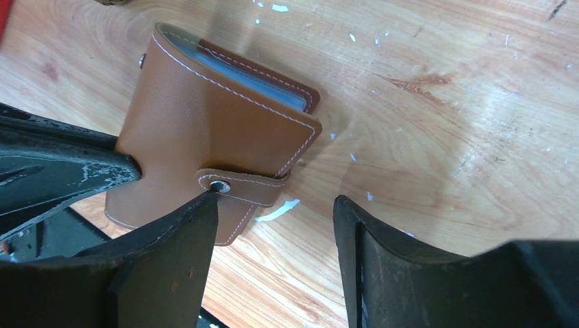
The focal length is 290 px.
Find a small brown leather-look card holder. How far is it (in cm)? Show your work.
Location: (222, 128)
Edge pixels: (125, 118), (289, 173)
Span in pixels = √((289 − 125)² + (173 − 118)²) = 173 px
Actual span ≈ 7.5 cm
Distance = focal length × actual span / span in pixels = 290 × 7.5 / 173 = 12.6 cm
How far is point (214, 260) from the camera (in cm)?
20.3
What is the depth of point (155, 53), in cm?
10.8
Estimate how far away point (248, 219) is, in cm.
16.2
